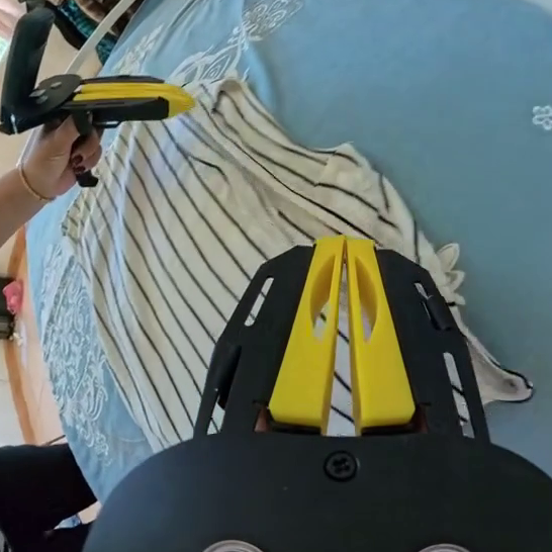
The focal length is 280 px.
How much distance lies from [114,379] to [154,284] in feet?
0.600

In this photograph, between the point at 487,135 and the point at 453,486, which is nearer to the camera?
the point at 453,486

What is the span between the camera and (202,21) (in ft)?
1.502

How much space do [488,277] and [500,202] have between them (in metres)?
0.064

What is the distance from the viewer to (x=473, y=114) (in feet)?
0.606

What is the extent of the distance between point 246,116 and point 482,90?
268 mm

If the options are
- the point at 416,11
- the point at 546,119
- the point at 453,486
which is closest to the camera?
the point at 453,486

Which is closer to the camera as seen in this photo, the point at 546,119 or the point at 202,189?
the point at 546,119

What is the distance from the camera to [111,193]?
44.2 centimetres

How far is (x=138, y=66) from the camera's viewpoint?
1.907ft

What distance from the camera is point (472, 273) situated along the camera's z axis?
185mm

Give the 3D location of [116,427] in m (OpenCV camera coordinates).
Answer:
(-0.277, 0.251, 0.413)

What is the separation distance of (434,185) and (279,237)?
0.488 ft

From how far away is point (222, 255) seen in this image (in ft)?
1.001

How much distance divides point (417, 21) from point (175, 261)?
0.411 m

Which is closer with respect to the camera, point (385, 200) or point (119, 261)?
point (385, 200)

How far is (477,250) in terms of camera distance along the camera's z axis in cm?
18.4

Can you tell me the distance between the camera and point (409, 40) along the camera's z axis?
0.721 feet

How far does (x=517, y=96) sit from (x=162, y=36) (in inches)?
31.01

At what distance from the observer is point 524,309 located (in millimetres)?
161

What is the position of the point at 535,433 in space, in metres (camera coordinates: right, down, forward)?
(0.197, 0.137, 0.145)

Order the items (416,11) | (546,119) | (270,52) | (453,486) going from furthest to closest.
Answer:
(270,52), (416,11), (546,119), (453,486)

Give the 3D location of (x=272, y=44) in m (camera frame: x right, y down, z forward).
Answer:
(-0.023, -0.327, 0.327)
